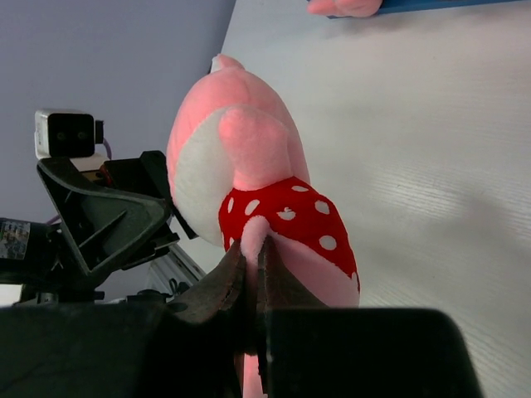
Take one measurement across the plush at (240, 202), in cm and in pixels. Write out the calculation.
Actual size ≈ 7.7 cm
Opposite edges: (191, 227), (307, 170)
Apparent size = √((307 - 191)² + (227 - 170)²) = 129 px
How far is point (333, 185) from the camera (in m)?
0.447
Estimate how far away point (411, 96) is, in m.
0.380
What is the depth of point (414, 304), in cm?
33.6
